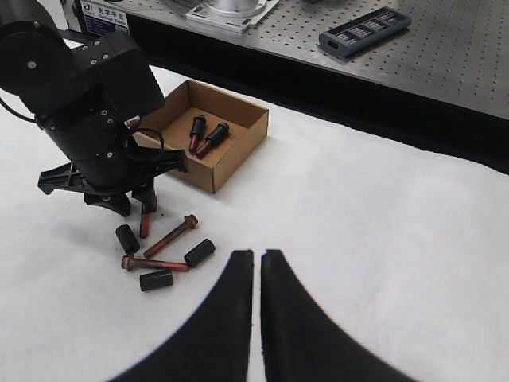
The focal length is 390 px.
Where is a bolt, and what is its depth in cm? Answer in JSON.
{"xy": [189, 223], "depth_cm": 47.4}
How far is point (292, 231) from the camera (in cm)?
48.3
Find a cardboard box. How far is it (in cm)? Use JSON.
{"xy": [193, 99], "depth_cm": 63.2}
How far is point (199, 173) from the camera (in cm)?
50.6
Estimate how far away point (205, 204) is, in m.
0.508
